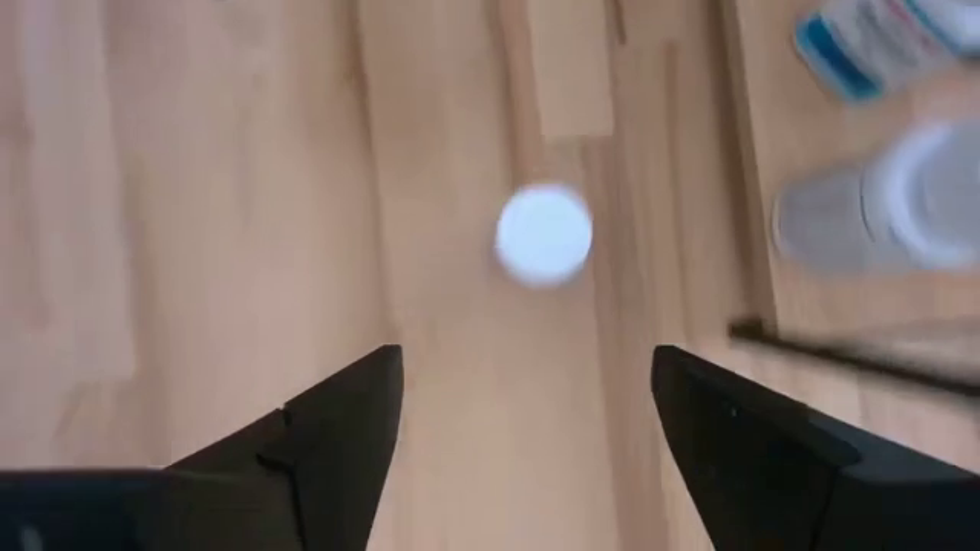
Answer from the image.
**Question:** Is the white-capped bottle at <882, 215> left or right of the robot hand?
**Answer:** right

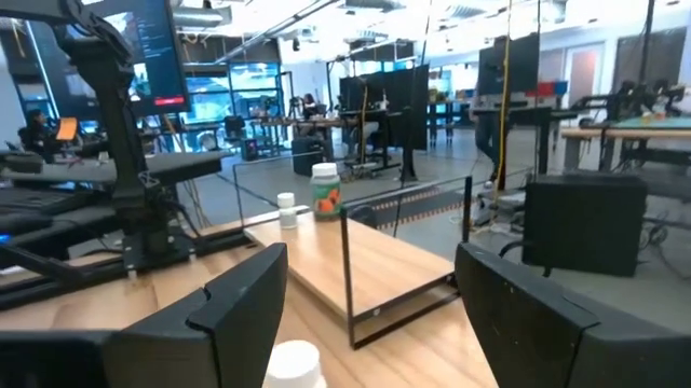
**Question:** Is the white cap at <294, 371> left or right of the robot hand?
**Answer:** left

